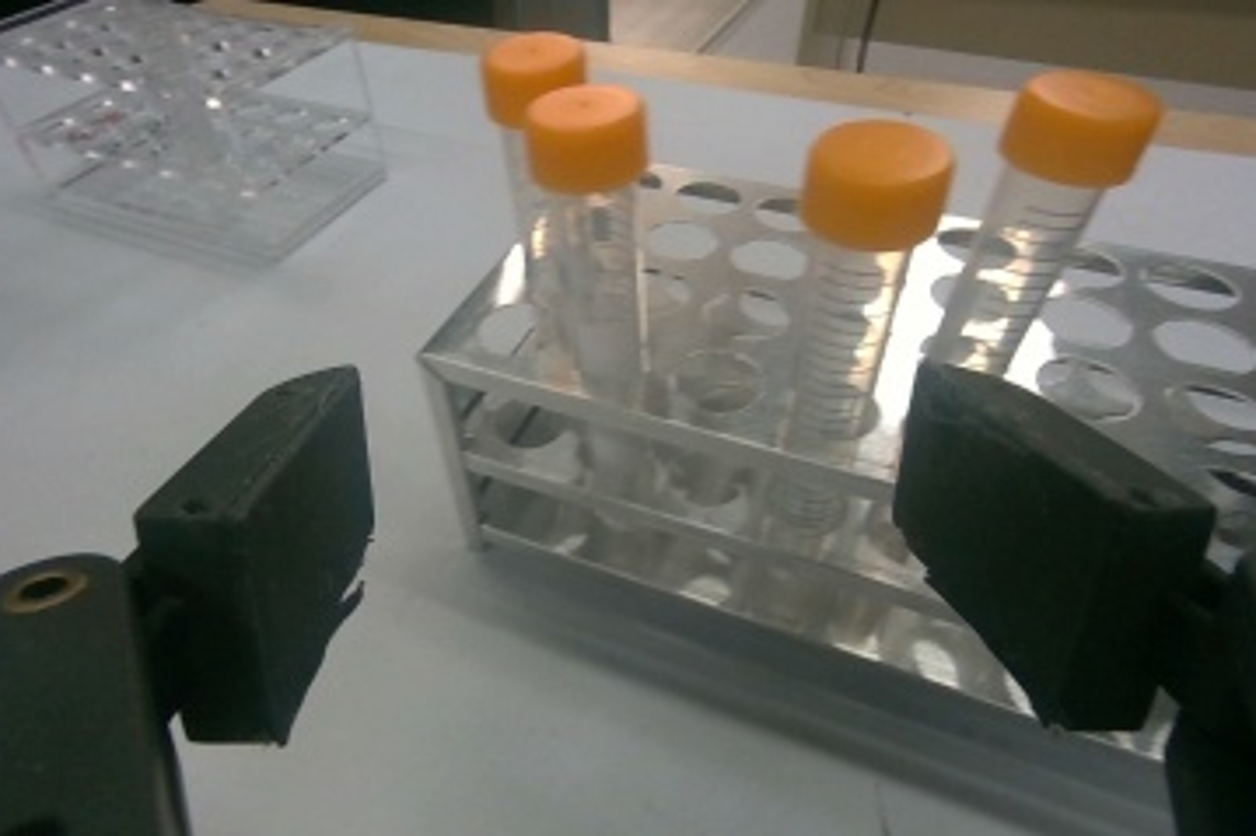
(1) How much is the width of the orange cap at (x=1082, y=120)?
Solution: Approximately 0.8 in.
(2) In this picture, how far from the camera is the orange cap at (x=1082, y=120)?
Solution: It's roughly 4.6 in from the lens.
